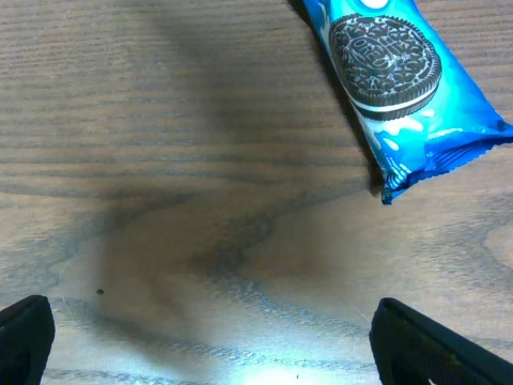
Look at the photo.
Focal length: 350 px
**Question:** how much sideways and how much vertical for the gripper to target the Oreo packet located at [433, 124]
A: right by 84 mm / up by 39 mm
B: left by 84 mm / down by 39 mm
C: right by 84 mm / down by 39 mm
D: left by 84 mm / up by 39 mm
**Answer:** A

